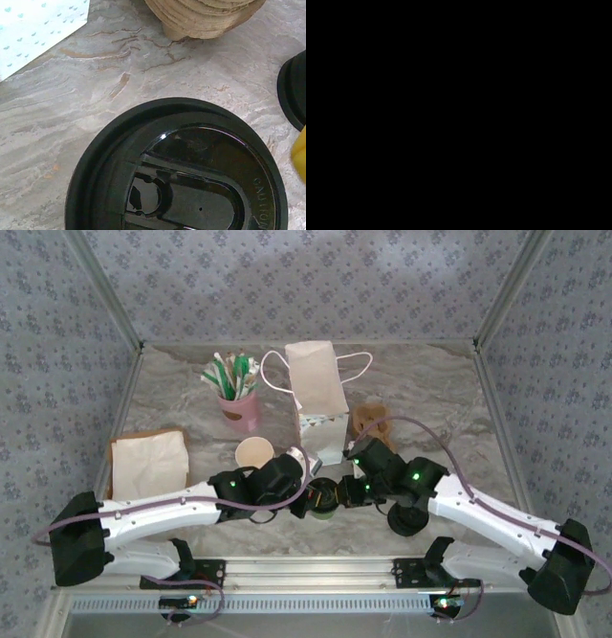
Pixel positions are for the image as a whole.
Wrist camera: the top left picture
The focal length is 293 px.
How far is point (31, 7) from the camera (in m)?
0.158
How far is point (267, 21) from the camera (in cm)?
30.1
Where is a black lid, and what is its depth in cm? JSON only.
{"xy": [173, 182], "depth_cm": 9.6}
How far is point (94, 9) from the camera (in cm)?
23.1
